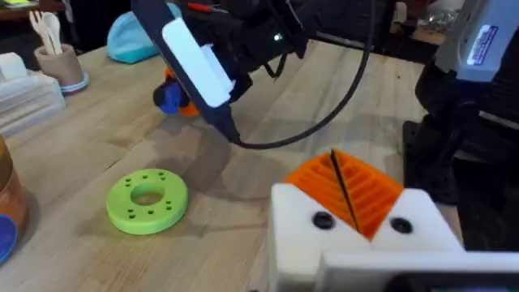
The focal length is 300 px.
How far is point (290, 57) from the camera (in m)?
0.786
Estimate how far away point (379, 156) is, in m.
0.477
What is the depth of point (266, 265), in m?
0.306
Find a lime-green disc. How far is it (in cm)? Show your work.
Position in the image: (141, 217)
Edge pixels: (106, 201), (186, 201)
Size in pixels = 186 - 106 = 80 px
Actual size ≈ 8.6 cm
Distance from the camera = focal length × actual size / size in pixels = 300 × 8.6 / 80 = 32.2 cm
